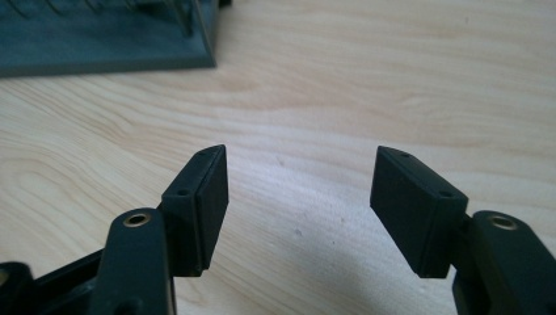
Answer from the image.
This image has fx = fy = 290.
Depth of the basket seen at (99,40) from the viewer? Roughly is fine. Looking through the camera, the basket seen at (99,40) is about 224 mm away.
Need to know the nearer one: pixel (43,265) or pixel (391,89). Comparing how far pixel (43,265) and pixel (391,89) are from the camera, the nearer is pixel (43,265).
Of pixel (238,106) and pixel (197,239), which one is farther from the camera? Between pixel (197,239) and pixel (238,106), the greater distance from the camera belongs to pixel (238,106).
What is the distance between the basket seen at (99,40) and pixel (188,121), measured point to point? Roughly is fine. As the crow flies, the basket seen at (99,40) to pixel (188,121) is 113 mm.
What distance is there between pixel (197,239) and pixel (391,89)? Roughly is fine. From pixel (197,239) to pixel (391,89) it is 161 mm.
Does the camera see pixel (151,196) at a greater distance than pixel (188,121)? Reply YES or NO. NO
Work out how far pixel (405,103) is from the camera's viewpoint. Roughly is fine. The camera depth at pixel (405,103) is 178 mm.
